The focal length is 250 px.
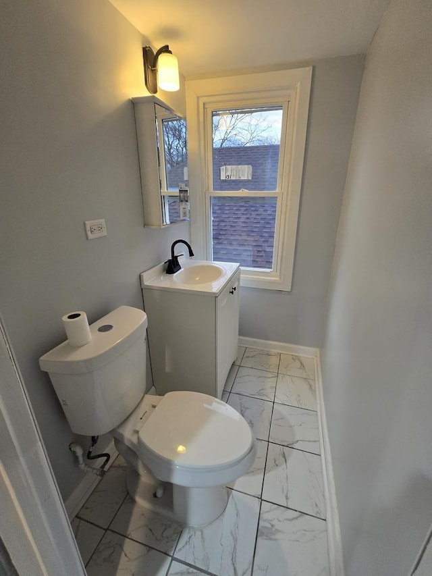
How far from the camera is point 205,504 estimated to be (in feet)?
3.51

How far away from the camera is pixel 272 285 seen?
2.05 metres

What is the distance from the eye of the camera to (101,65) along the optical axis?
1067 millimetres

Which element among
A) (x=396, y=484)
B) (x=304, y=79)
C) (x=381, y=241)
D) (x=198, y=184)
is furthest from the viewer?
(x=198, y=184)

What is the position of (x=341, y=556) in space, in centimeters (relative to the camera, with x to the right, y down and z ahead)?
(47, 100, 94)

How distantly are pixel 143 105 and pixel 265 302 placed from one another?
1.57 m

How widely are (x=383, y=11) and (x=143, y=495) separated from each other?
2446 millimetres

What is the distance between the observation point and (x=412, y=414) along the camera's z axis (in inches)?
22.2

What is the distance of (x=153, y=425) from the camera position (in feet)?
3.33

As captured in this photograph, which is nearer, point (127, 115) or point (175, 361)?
point (127, 115)

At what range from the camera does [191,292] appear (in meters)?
1.40

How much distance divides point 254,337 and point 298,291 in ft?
1.90

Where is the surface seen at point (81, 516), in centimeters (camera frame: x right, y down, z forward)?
(-60, 102, 112)

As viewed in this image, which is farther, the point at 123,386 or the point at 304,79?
the point at 304,79

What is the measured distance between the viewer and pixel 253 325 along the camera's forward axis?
2.24 meters

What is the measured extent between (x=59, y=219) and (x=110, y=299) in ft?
1.46

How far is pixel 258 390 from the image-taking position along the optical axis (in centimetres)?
183

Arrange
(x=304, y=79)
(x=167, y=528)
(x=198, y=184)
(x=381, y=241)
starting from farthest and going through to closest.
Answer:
1. (x=198, y=184)
2. (x=304, y=79)
3. (x=167, y=528)
4. (x=381, y=241)

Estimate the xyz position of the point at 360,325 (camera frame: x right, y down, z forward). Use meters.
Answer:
(0.58, 0.15, 1.02)

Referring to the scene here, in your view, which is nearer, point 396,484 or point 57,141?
point 396,484

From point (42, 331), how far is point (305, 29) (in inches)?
72.7

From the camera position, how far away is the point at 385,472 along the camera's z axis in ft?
2.16

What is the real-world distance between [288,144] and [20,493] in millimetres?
2051
